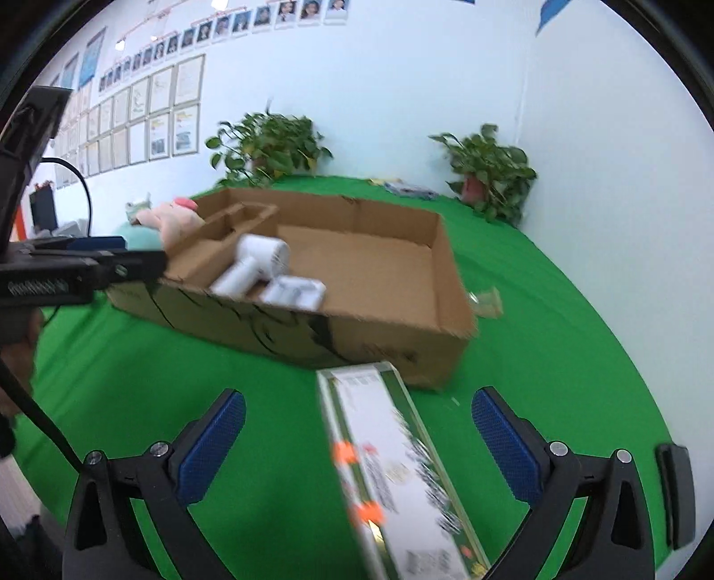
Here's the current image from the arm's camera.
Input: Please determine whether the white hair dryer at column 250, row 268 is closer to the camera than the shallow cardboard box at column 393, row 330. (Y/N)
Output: N
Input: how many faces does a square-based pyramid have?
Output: it has five faces, one square and four triangles.
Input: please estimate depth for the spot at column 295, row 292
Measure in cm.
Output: 33.1 centimetres
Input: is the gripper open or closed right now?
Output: it's open
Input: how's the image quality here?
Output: it's brightly lit but a bit blurry, so the small print is hard to read.
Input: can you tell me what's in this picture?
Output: a gripper with blue pads reaches over a green-covered table holding a long white and green box, an open cardboard box with white items inside and two potted plants, with framed papers and photos on the wall behind.
